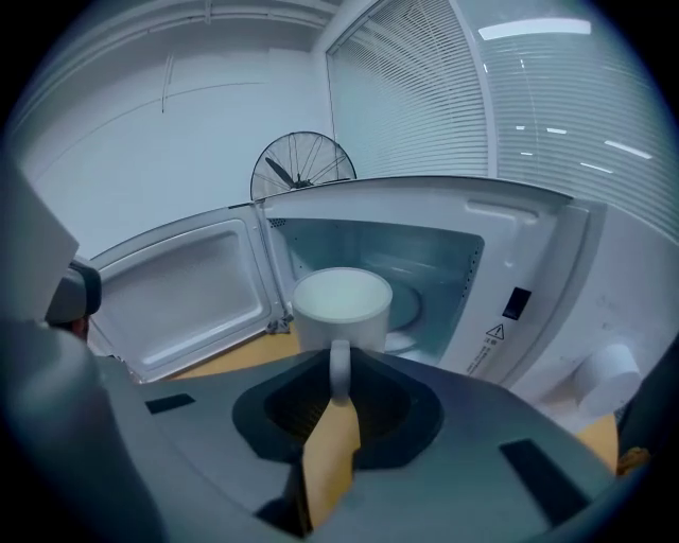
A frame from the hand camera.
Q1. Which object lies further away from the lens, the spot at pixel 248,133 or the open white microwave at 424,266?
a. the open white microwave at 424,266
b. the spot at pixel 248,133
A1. b.

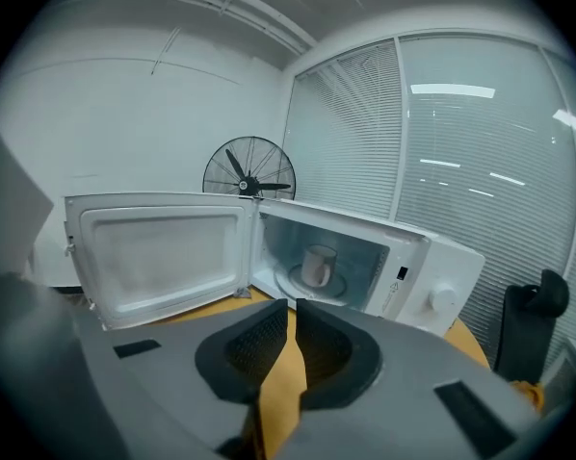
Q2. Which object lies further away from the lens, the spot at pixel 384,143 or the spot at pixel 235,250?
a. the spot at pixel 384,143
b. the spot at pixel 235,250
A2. a.

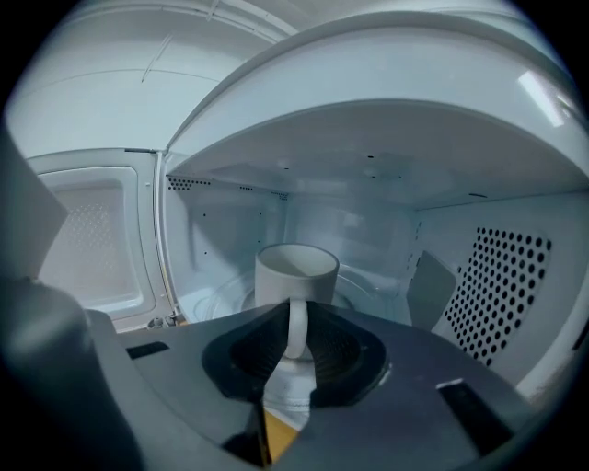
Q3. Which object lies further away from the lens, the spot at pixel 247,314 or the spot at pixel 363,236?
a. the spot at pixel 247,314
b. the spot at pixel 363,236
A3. b.

